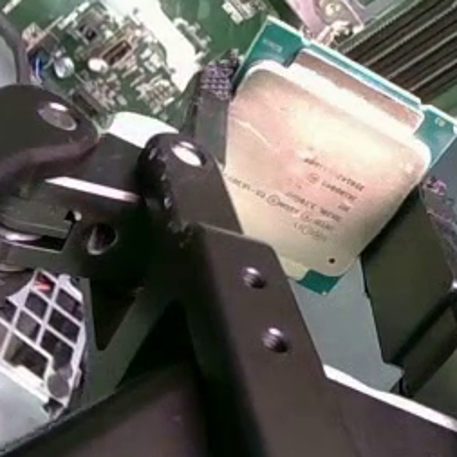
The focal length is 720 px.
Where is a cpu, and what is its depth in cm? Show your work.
Pixel: (329, 179)
Edge pixels: (229, 112), (394, 211)
Span in the image = √((394 - 229)² + (211 - 112)²) = 192 px
Physical span ≈ 4.1 cm
Depth = focal length × physical span / span in the image = 720 × 4.1 / 192 = 15.4 cm
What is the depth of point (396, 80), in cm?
28.7
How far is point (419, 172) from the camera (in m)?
0.146
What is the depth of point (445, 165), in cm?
27.7
